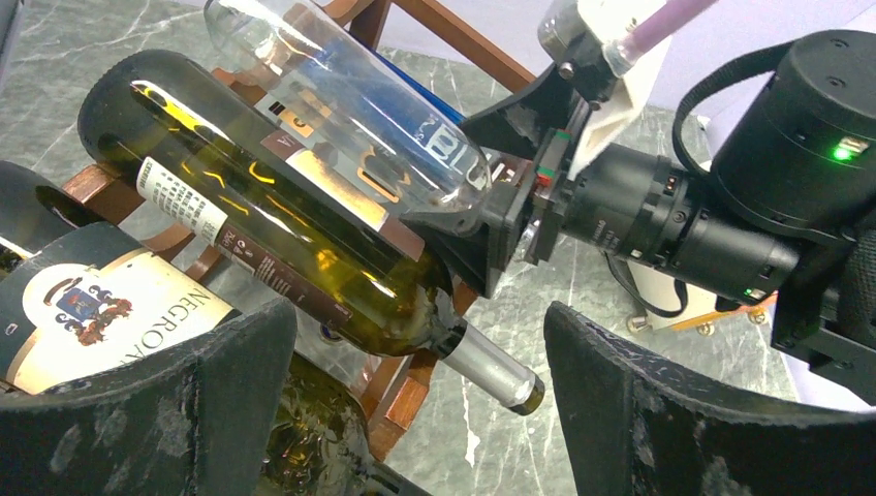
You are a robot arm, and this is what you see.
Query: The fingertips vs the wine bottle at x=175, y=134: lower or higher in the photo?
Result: lower
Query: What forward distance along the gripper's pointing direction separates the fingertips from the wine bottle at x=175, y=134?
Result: 0.090 m
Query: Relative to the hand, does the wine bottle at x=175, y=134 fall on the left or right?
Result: left
